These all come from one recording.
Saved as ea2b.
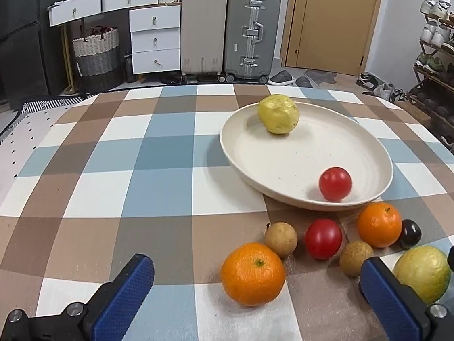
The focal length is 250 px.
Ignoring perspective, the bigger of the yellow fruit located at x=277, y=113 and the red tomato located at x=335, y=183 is the yellow fruit.
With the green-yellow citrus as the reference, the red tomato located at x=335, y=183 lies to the left in the picture.
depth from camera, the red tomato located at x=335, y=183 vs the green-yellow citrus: farther
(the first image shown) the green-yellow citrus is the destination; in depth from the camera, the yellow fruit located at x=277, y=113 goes closer
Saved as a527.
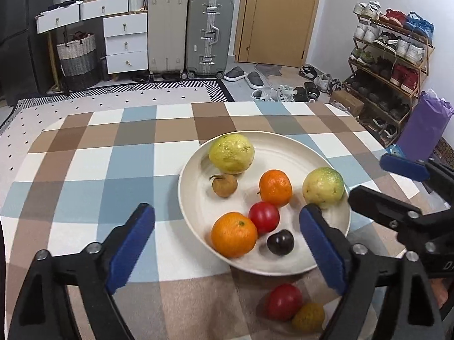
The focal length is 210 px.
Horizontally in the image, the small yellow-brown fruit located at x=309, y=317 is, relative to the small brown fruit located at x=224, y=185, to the right.
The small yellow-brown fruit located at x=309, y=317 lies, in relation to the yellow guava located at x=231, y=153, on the right side of it in the image.
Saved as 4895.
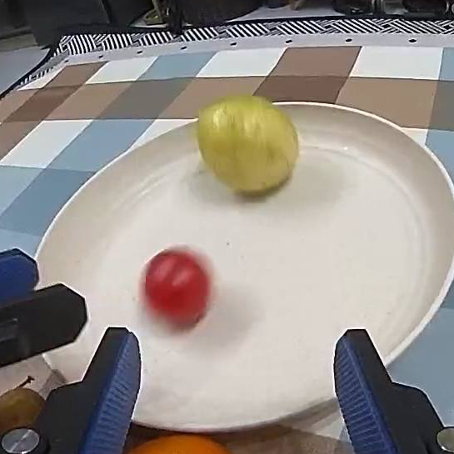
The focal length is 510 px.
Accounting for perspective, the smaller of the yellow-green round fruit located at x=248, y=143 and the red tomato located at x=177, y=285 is the red tomato.
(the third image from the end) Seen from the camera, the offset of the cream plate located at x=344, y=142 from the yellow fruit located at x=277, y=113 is 10.4 centimeters to the right, 2.8 centimeters down and 4.2 centimeters forward.
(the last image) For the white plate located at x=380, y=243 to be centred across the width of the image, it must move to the left.
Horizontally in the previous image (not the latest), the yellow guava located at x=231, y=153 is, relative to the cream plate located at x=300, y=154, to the left.
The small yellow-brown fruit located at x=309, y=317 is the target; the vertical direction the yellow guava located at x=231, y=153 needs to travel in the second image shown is down.
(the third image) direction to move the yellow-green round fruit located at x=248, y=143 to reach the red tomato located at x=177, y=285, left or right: left
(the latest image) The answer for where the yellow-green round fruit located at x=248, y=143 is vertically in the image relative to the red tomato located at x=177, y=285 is up.
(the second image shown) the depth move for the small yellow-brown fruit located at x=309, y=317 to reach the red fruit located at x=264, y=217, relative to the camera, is farther
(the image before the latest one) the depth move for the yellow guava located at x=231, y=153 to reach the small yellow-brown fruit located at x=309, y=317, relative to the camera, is closer
